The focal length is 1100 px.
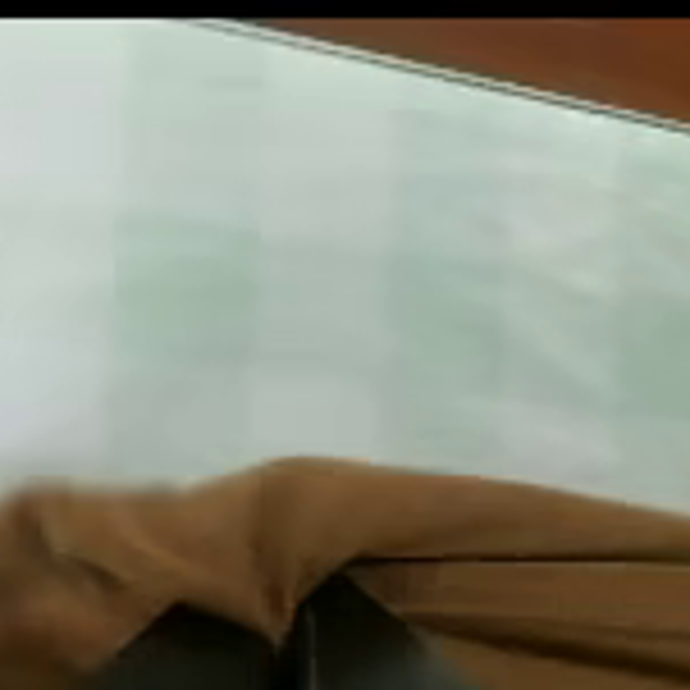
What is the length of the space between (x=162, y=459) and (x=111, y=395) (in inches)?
0.79

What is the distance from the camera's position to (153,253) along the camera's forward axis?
280 mm

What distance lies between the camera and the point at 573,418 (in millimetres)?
314

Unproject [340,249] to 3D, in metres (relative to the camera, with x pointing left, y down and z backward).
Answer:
(0.001, -0.026, -0.298)

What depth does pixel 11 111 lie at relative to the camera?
0.274 meters

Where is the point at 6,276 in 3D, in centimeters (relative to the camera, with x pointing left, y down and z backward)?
(8.2, -1.7, -26.6)

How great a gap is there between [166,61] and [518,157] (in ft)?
0.342

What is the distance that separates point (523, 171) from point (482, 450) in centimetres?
8.3

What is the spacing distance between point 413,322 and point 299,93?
70mm

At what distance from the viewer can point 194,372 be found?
0.913ft

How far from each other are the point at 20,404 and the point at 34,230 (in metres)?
0.043

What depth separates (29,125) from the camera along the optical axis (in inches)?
10.81

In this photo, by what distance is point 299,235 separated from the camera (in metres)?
0.294

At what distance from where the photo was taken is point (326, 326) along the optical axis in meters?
0.293

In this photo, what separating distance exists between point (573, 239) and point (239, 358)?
0.352 feet

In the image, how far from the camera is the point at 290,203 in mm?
295

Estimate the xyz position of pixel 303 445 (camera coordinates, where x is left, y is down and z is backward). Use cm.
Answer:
(1.1, 2.6, -28.5)

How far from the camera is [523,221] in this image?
1.047ft
